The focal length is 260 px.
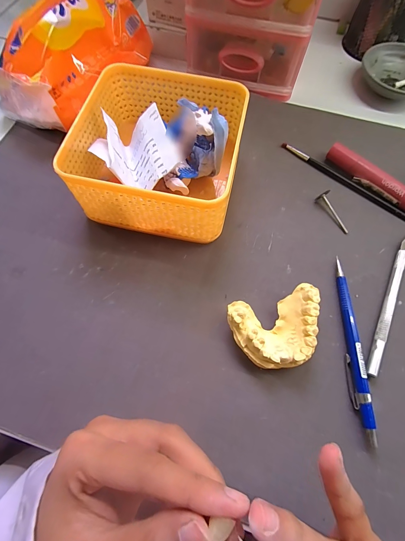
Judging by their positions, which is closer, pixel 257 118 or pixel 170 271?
pixel 170 271

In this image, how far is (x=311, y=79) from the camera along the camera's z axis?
0.324 metres

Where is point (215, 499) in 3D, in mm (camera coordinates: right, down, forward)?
(5, 93, 106)

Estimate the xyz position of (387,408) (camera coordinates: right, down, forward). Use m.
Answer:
(0.134, 0.100, 0.188)

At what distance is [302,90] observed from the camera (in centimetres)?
31.8

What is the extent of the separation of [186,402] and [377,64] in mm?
439

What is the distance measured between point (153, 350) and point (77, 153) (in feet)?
0.557

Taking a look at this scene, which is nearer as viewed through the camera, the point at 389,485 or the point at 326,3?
the point at 389,485

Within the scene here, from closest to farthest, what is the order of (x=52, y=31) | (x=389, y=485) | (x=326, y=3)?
(x=389, y=485)
(x=52, y=31)
(x=326, y=3)

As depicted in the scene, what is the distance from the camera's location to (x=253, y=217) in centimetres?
24.8

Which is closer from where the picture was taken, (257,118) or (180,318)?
(180,318)

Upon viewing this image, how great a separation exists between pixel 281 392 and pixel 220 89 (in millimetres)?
258

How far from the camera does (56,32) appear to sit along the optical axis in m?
0.243

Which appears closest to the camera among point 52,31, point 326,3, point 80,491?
point 80,491

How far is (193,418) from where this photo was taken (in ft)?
0.608

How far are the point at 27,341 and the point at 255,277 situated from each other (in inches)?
7.52

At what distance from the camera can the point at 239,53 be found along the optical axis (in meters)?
0.286

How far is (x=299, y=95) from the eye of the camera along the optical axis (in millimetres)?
317

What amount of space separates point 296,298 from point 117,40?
33.3 centimetres

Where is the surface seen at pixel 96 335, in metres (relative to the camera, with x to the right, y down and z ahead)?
(-0.084, 0.051, 0.206)

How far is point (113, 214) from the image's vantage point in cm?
22.0

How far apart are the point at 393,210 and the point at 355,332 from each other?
0.440ft

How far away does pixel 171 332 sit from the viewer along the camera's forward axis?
0.209 m
